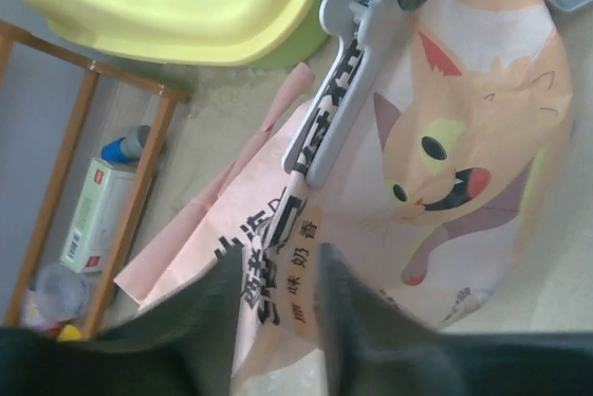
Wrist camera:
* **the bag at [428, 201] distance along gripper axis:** 3.7 centimetres
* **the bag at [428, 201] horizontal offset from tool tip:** 6.5 centimetres right
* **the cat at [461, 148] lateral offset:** 7.7 centimetres right
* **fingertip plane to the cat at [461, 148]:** 4.9 centimetres
